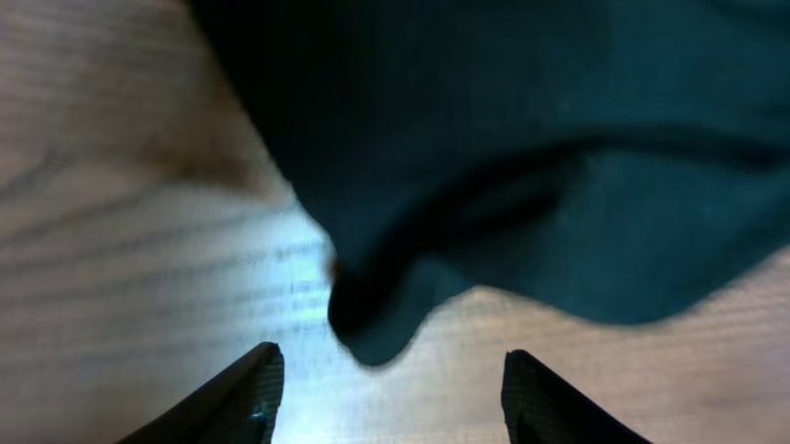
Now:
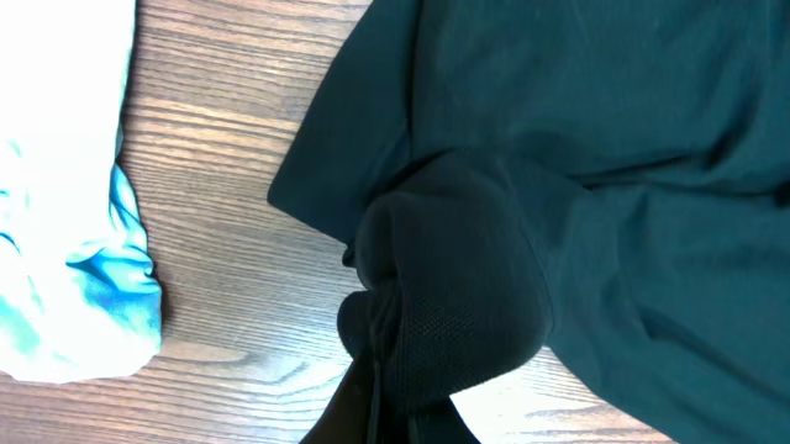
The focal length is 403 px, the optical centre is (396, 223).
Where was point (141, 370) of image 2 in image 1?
out of view
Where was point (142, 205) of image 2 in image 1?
out of view
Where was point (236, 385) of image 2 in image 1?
out of view
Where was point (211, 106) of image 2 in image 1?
out of view
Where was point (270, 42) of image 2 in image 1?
out of view
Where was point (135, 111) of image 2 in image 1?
out of view
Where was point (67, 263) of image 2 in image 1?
out of view
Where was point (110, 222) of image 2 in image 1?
out of view
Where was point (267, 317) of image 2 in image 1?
out of view
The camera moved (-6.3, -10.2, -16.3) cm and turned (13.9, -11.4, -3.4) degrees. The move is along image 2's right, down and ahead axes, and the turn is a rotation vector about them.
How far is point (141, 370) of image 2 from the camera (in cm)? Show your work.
Match in image 1: out of view, so can't triangulate
Estimated depth ≈ 28.5 cm
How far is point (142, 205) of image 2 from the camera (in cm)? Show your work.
Match in image 1: out of view, so can't triangulate
Estimated depth ≈ 25.7 cm
